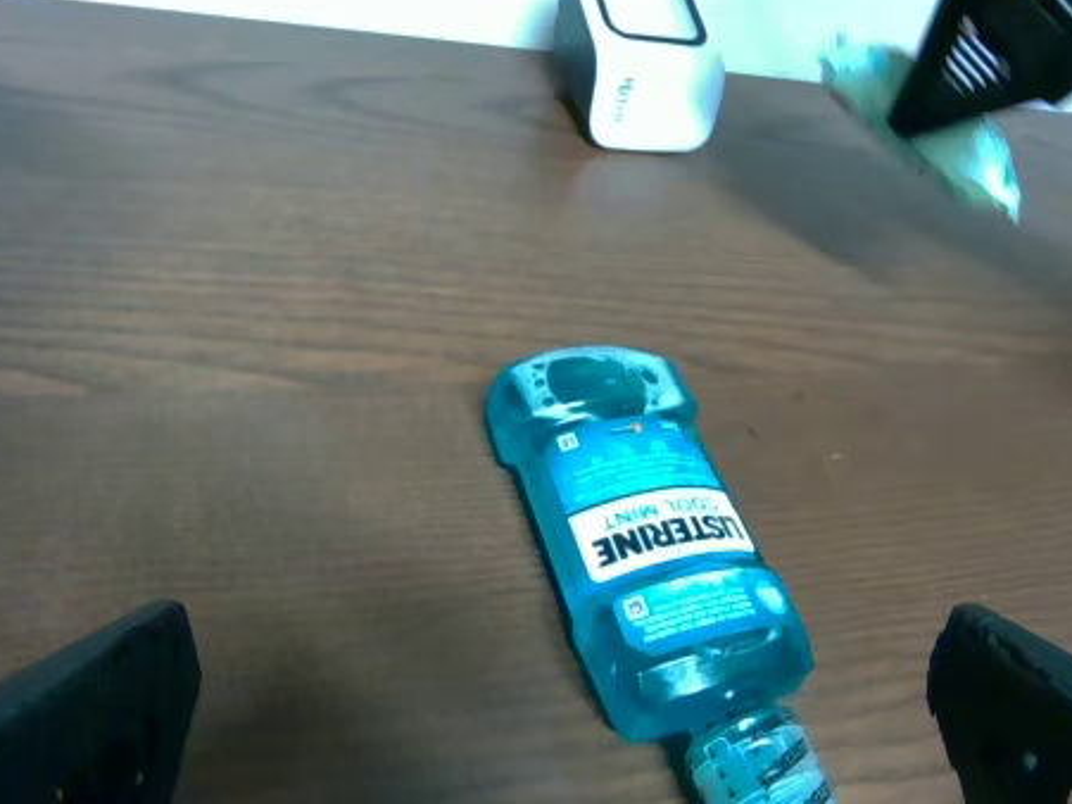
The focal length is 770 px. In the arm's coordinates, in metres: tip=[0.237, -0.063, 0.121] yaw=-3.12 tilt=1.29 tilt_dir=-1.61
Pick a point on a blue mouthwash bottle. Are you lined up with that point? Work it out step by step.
Blue mouthwash bottle: pixel (688, 633)
Where the gripper would land if lowered vertically: below the picture
Offset right in the picture ≈ 0.058 m
Offset up in the picture ≈ 0.061 m
Picture right, in the arm's axes = (cos(yaw), sin(yaw)) = (cos(-3.12), sin(-3.12)) = (-1.000, -0.022)
Picture up, in the arm's axes = (-sin(yaw), cos(yaw)) = (0.022, -1.000)
Move = offset right · picture right + offset up · picture up = 0.058 · (-1.000, -0.022) + 0.061 · (0.022, -1.000) = (-0.057, -0.062) m
New position = tip + move = (0.237, -0.063) + (-0.057, -0.062) = (0.180, -0.125) m
Distance to move = √((-0.057)² + (-0.062)²) = 0.084 m
Lined up (within 0.02 m)? 0.084 ≥ 0.02, so no
